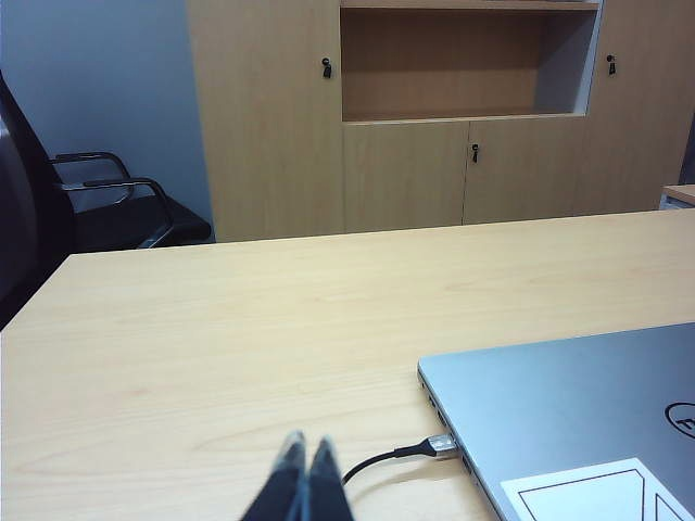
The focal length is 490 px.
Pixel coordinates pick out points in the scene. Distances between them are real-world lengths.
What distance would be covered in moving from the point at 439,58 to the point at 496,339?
2.07m

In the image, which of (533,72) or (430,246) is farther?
(533,72)

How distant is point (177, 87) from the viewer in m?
2.15

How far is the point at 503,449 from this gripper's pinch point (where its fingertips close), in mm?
250

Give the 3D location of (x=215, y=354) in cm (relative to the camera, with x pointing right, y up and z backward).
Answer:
(-12.9, -8.5, -45.1)

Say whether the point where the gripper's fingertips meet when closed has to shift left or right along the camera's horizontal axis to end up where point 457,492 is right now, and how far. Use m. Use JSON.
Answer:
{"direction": "right", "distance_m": 0.071}

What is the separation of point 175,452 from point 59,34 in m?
2.23

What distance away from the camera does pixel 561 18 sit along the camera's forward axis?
2.15 meters

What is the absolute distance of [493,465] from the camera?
29.8 centimetres

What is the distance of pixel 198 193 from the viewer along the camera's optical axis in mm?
2345

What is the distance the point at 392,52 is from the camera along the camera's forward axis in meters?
2.21

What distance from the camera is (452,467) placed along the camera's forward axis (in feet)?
1.06

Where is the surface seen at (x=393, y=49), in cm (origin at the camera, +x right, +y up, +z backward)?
(16.4, 94.8, -220.5)

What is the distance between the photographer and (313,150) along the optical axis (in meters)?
1.87

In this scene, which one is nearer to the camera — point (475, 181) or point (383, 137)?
point (383, 137)

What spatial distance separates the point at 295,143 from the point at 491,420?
164.1 cm

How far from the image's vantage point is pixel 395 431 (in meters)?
0.35

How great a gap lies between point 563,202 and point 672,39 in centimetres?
75.9

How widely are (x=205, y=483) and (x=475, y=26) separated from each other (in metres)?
2.36

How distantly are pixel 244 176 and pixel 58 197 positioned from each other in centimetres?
61.4

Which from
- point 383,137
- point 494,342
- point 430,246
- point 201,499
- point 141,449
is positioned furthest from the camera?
point 383,137

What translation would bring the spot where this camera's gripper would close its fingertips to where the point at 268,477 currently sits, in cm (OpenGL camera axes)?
(-4.7, -10.0, -22.1)

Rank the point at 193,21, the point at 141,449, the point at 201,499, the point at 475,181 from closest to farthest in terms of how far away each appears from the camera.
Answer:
the point at 201,499, the point at 141,449, the point at 193,21, the point at 475,181

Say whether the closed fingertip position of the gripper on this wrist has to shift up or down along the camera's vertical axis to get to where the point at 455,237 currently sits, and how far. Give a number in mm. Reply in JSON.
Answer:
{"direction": "up", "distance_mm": 75}

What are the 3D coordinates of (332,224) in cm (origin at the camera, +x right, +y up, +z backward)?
(-9.7, 15.3, -199.9)

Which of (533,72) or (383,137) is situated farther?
(533,72)

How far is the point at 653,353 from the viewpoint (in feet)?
1.34
